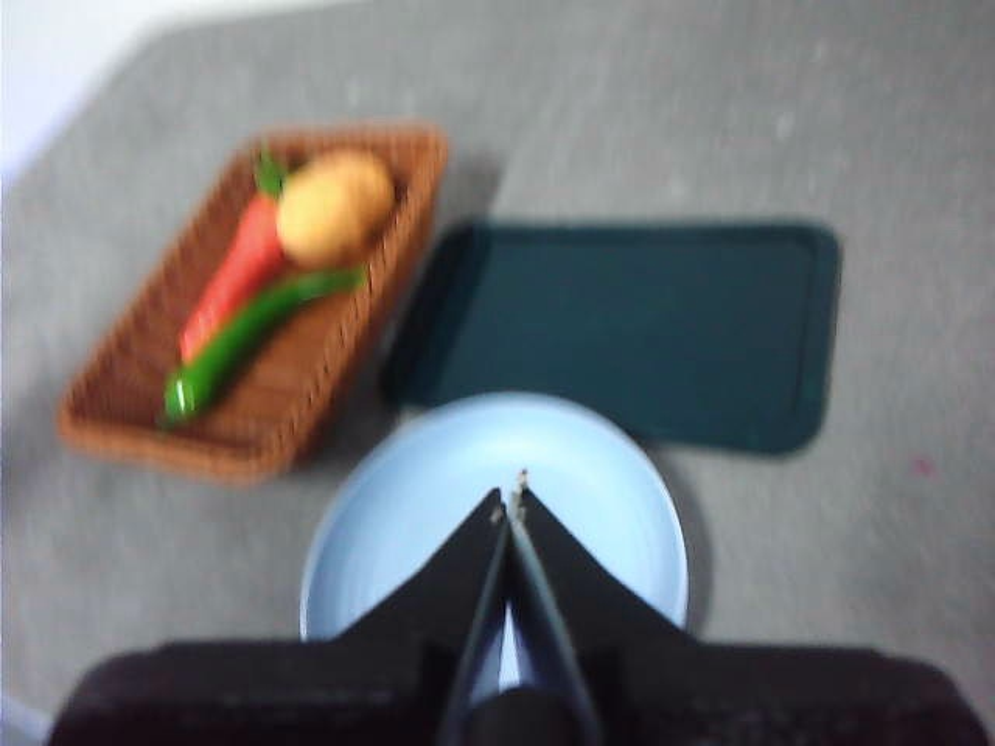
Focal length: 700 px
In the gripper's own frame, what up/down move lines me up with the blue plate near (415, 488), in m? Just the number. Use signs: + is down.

0.142

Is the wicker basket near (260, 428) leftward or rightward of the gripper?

left

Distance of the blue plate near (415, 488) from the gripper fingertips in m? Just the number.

0.297

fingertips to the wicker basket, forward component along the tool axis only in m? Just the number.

0.309

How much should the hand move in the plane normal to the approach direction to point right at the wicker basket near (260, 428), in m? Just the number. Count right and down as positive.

[-0.163, 0.128]

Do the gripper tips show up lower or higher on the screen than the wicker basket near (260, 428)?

lower

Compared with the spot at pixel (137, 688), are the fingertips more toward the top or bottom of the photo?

top

